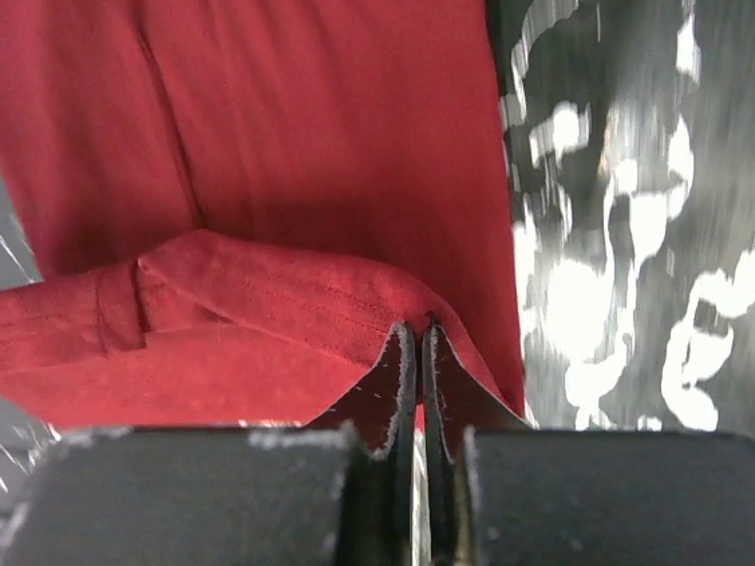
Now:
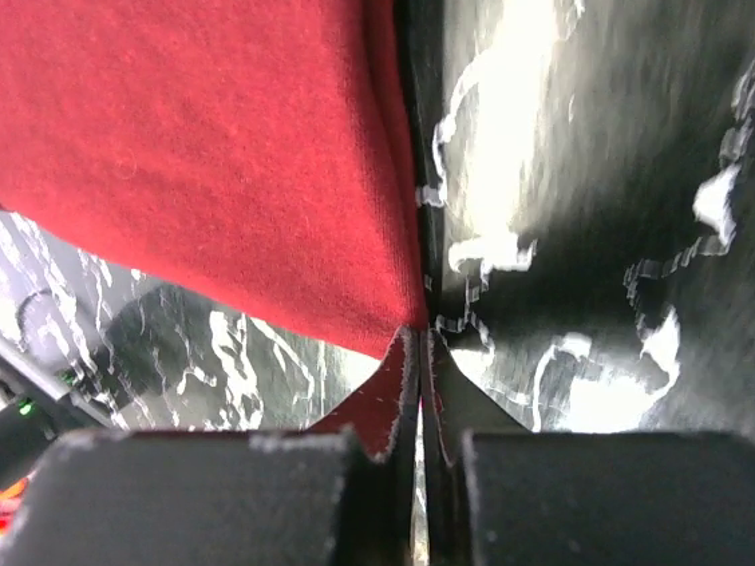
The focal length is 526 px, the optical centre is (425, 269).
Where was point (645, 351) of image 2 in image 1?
[669, 169]
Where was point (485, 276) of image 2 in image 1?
[557, 162]
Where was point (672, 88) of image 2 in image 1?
[649, 6]
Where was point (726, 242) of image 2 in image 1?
[696, 80]
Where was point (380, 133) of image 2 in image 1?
[481, 78]
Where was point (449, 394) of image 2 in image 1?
on the gripper
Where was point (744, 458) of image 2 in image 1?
on the gripper
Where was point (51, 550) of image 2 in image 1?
on the gripper
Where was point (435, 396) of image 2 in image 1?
on the gripper
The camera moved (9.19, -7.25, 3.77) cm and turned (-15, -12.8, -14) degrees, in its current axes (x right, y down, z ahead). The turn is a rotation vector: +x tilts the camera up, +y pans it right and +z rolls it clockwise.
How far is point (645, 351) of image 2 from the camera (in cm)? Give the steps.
In image 1: (669, 169)
Lens distortion: small
Corrected for the turn = (669, 169) rotated by (15, 12.8, 14) degrees = (902, 84)
Parallax in y = 84 - 351 = -267 px
Pixels from centre = 84 - 269 = -185 px
Depth = (focal length * move down - pixels from centre * move ahead) / parallax = (526 * (-7.25) - (-185) * 3.77) / (-267) = (-3813.5 - (-697.45)) / (-267) = -3116.05 / (-267) = 11.7 cm
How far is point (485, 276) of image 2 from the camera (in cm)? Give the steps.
In image 1: (557, 162)
Lens distortion: small
Corrected for the turn = (557, 162) rotated by (15, 12.8, 14) degrees = (756, 49)
Parallax in x = 756 - 485 = 271 px
Pixels from centre = 756 - 425 = 331 px
Depth = (focal length * move right - pixels from centre * move ahead) / parallax = (526 * 9.19 - 331 * 3.77) / 271 = (4833.94 - 1247.87) / 271 = 3586.07 / 271 = 13.2 cm
